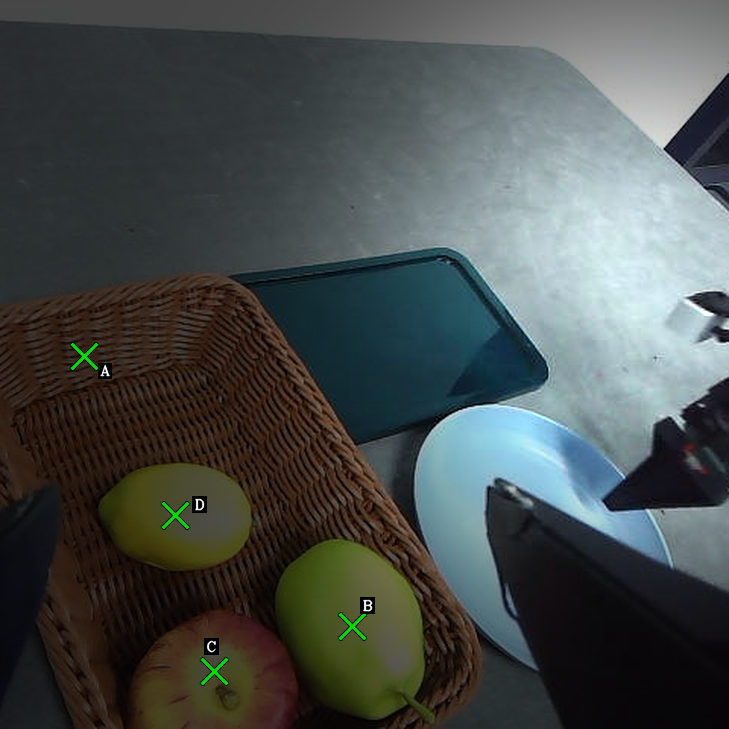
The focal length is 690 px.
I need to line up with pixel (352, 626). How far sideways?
Seen from the wrist camera, pixel (352, 626) is offset from the fingertips by 0.04 meters to the right.
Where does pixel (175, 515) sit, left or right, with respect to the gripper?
From the hand's current position, pixel (175, 515) is to the left.
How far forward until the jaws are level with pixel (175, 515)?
Pixel (175, 515) lies ahead of the gripper tips, along the gripper axis, by 0.18 meters.
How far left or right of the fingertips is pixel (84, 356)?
Laterally, pixel (84, 356) lies away from the gripper tips by 0.12 meters to the left.
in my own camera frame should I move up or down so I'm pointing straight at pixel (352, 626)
As shown by the wrist cam, the gripper reaches pixel (352, 626) in aim by moving down.
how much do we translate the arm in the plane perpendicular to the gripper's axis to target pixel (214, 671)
The horizontal and vertical correction to target pixel (214, 671) is 0.03 meters to the left and 0.15 meters down.
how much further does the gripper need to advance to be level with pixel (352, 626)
The gripper's remaining advance to be level with pixel (352, 626) is 0.15 meters.
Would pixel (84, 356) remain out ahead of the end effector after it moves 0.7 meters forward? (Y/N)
N
